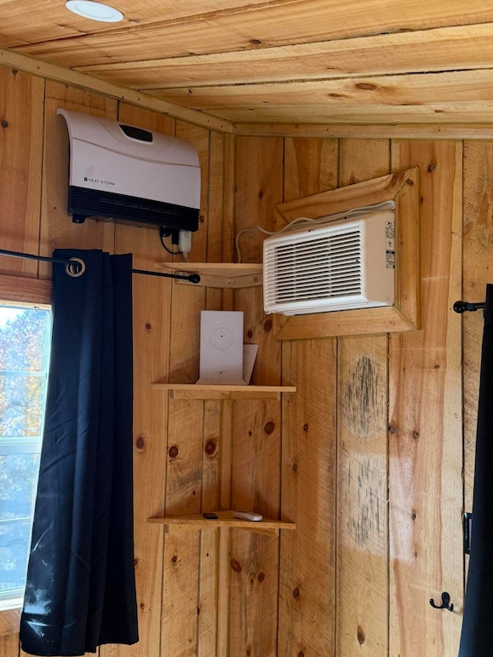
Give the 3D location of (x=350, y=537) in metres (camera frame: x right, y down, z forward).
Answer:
(0.32, 0.64, 2.06)

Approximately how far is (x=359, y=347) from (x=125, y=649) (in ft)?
3.92

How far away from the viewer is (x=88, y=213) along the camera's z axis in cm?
198

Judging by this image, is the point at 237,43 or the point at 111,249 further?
the point at 111,249

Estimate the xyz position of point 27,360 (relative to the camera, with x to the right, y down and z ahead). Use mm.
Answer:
(-661, 98, 2020)

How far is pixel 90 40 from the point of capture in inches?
67.1

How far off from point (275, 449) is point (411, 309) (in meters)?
0.69

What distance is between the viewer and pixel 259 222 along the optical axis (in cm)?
237

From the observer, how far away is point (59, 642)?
1806mm

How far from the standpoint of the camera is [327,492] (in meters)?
2.13

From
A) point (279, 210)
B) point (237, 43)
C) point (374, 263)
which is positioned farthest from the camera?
point (279, 210)

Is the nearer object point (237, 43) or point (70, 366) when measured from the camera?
point (237, 43)

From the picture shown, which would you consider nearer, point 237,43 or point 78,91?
point 237,43

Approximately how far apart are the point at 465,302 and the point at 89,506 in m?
1.18

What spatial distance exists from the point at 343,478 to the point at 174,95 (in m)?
1.33

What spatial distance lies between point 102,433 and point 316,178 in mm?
1076

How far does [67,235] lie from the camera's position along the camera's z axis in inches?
79.9

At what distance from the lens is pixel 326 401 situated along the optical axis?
216 centimetres

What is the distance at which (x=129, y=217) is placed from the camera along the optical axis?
6.72 feet

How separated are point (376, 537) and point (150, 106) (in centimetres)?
154

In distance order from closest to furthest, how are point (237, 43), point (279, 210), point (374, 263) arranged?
point (237, 43)
point (374, 263)
point (279, 210)

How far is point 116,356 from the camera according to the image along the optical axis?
1996mm

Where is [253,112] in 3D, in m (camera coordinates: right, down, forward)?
(0.02, -0.70, 2.19)
